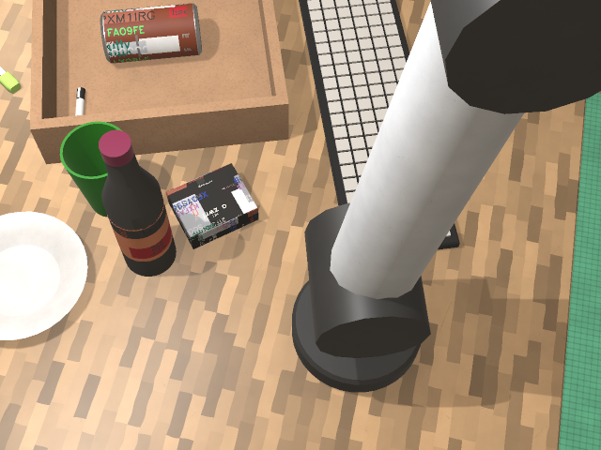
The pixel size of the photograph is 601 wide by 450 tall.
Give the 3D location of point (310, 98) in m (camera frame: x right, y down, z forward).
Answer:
(0.013, -0.163, 1.098)

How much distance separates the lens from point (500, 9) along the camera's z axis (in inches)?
16.13

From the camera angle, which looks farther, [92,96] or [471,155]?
[92,96]

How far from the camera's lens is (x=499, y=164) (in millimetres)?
1055

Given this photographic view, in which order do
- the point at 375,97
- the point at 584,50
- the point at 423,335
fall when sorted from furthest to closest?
the point at 375,97
the point at 423,335
the point at 584,50

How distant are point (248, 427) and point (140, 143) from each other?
368 millimetres

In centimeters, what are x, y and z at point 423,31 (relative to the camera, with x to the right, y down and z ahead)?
(7.5, -11.8, 51.7)

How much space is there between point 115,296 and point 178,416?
0.522 ft

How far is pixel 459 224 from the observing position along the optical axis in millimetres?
1014

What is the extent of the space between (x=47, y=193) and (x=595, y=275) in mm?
1179

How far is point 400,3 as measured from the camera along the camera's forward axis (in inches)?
46.29

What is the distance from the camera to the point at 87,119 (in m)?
0.988

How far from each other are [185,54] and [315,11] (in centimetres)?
18.7

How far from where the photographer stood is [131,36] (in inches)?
41.95

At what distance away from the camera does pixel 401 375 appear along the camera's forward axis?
3.005 ft

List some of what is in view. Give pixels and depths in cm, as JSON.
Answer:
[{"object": "can", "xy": [150, 33], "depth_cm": 106.7}, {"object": "bottle", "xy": [135, 208], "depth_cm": 84.7}]

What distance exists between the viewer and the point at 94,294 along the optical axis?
0.966 metres

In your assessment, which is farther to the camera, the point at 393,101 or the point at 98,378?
the point at 98,378
